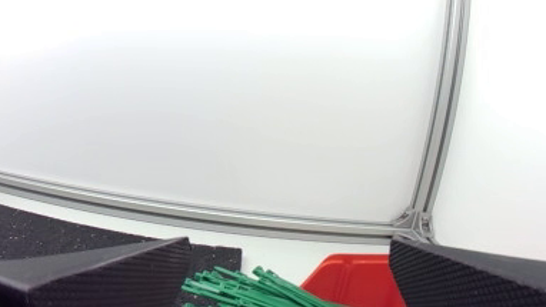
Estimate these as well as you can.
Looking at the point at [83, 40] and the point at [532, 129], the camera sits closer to the point at [532, 129].
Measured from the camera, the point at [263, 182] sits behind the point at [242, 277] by 331 millimetres.
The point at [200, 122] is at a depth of 617 millimetres.
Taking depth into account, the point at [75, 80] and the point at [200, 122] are 296 millimetres apart.
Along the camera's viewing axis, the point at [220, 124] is 621 millimetres out.
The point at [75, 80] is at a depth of 582 millimetres.
